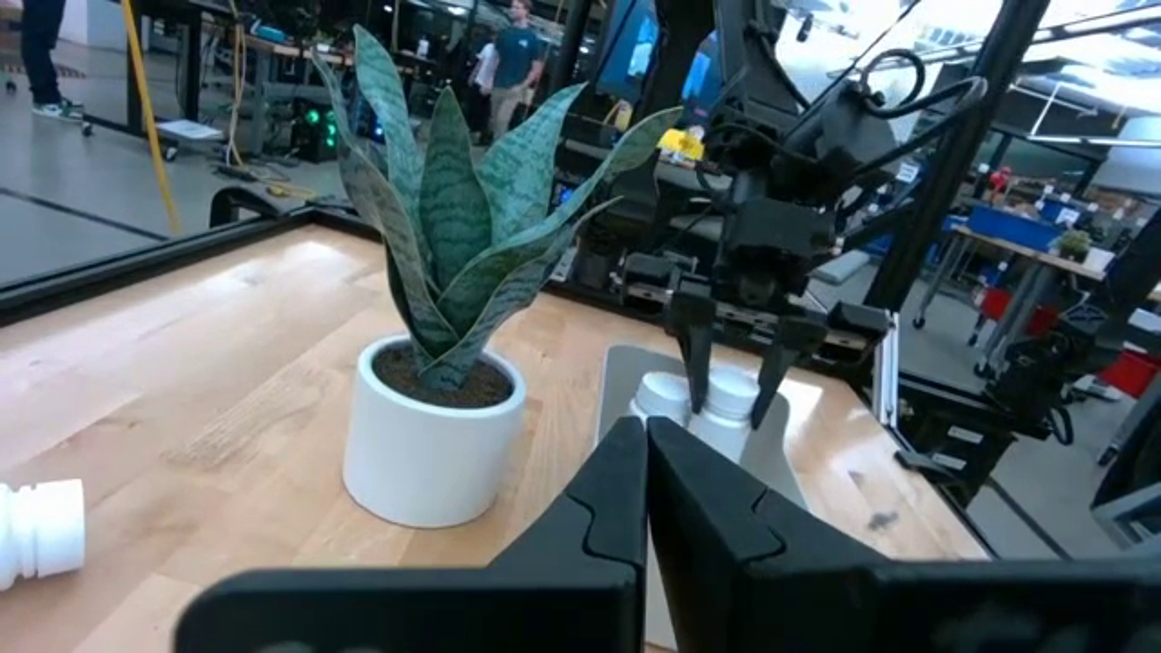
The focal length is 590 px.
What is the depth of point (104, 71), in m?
3.631
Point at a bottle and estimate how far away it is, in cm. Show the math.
Pixel: (42, 508)
Edge pixels: (42, 483), (42, 575)
Apparent size = 575 - 483 = 92 px
Real size ≈ 3.5 cm
Depth = focal length * real size / apparent size = 590 * 3.5 / 92 = 22.4 cm
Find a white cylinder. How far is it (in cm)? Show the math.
Pixel: (425, 461)
Edge pixels: (352, 420), (507, 450)
Apparent size = sqrt((507 - 352)^2 + (450 - 420)^2) = 158 px
Real size ≈ 8.4 cm
Depth = focal length * real size / apparent size = 590 * 8.4 / 158 = 31.4 cm
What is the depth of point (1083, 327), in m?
0.719
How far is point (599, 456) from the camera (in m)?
0.088
